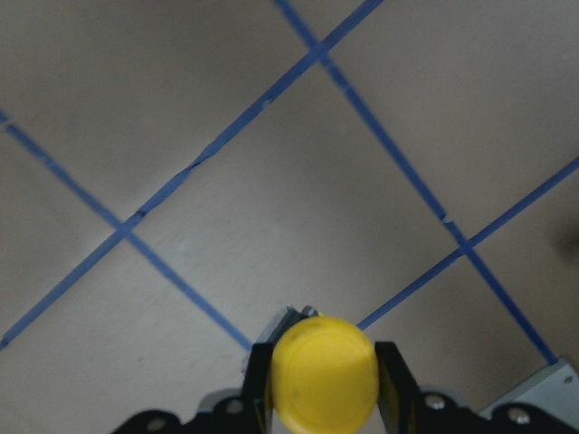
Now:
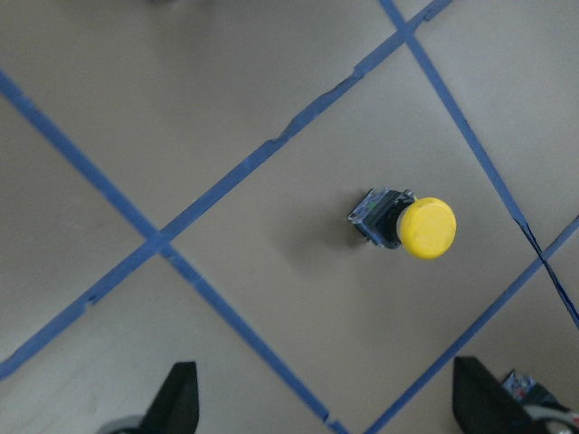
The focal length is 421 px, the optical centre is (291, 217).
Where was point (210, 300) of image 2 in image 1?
[354, 106]
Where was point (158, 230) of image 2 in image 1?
[317, 43]
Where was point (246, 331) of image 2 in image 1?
[382, 134]
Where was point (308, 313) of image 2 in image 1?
[435, 122]
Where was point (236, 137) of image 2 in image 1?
out of view
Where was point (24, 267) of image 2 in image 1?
[223, 71]
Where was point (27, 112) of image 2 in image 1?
out of view
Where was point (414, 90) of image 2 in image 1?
out of view
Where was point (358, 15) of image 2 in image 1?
out of view
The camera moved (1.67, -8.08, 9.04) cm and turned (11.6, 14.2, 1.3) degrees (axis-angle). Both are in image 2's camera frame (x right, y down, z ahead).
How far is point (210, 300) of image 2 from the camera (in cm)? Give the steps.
In image 1: (354, 106)
Lens distortion: small
Without the rotation = (354, 106) rotated by (-11.6, -14.2, -1.3) degrees = (247, 194)
Disparity in y = 194 − 300 = -106 px
Pixels from centre = 194 − 217 = -23 px
Depth = (focal length × move down − pixels from centre × move ahead) ÷ disparity = (421 × (-8.08) − (-23) × 9.04) ÷ (-106) = (-3401.68 − (-207.92)) ÷ (-106) = -3193.76 ÷ (-106) = 30.1 cm
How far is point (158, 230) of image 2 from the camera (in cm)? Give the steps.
In image 1: (317, 43)
Lens distortion: small
Without the rotation = (317, 43) rotated by (-11.6, -14.2, -1.3) degrees = (210, 135)
Disparity in y = 135 − 230 = -95 px
Pixels from centre = 135 − 217 = -82 px
Depth = (focal length × move down − pixels from centre × move ahead) ÷ disparity = (421 × (-8.08) − (-82) × 9.04) ÷ (-95) = (-3401.68 − (-741.28)) ÷ (-95) = -2660.4 ÷ (-95) = 28.0 cm
